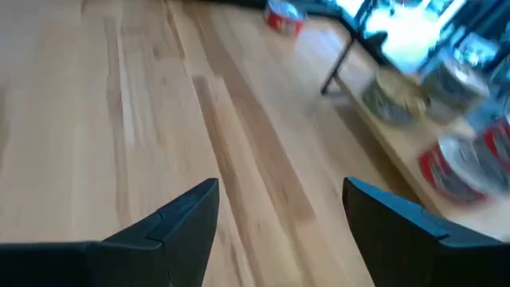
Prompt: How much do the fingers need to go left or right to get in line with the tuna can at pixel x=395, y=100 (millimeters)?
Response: Estimate: 160 millimeters right.

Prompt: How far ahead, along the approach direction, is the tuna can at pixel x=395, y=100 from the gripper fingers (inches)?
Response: Roughly 9 inches.

